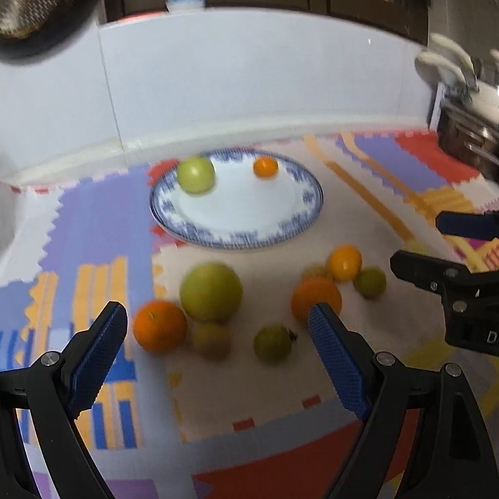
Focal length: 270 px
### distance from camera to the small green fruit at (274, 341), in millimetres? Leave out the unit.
171

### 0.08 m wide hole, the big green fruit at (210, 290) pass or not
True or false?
true

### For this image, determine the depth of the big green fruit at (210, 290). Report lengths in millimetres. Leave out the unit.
188

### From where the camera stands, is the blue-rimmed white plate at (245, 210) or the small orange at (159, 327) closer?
small orange

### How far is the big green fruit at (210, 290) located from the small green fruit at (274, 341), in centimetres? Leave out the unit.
5.9

